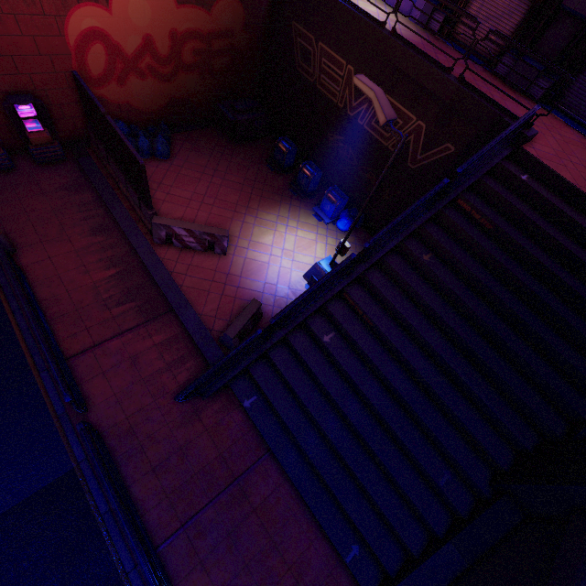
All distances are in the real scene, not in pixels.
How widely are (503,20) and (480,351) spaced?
12.6 meters

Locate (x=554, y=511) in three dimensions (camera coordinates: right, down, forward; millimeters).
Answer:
(5130, 4286, 5750)

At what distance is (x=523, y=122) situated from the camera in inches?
282

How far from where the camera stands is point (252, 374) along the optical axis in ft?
27.0

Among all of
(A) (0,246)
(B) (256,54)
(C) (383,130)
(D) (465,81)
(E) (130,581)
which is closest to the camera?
(E) (130,581)

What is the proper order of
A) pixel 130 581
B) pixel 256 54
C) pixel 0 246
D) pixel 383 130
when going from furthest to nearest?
pixel 256 54
pixel 383 130
pixel 0 246
pixel 130 581

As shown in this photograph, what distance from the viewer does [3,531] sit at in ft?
19.6

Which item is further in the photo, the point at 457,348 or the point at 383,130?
the point at 383,130

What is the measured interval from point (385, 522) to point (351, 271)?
6.26m

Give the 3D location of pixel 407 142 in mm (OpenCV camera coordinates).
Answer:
(4161, -5454, 10609)

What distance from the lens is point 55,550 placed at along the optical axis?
237 inches

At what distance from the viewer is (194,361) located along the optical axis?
27.9 ft

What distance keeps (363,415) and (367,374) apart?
3.44 ft

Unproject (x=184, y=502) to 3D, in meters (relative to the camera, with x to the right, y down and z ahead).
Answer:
(-2.52, 4.85, 6.80)

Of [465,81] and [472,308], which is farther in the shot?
[465,81]

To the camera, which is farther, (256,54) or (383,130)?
(256,54)

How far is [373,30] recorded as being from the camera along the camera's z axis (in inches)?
389

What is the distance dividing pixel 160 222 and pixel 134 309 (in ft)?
9.61

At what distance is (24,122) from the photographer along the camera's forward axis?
33.1 feet

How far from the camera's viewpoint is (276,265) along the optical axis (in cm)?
1106

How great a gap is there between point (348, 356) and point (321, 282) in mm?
2391

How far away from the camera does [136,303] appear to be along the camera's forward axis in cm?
897

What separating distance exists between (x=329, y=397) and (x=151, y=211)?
805cm
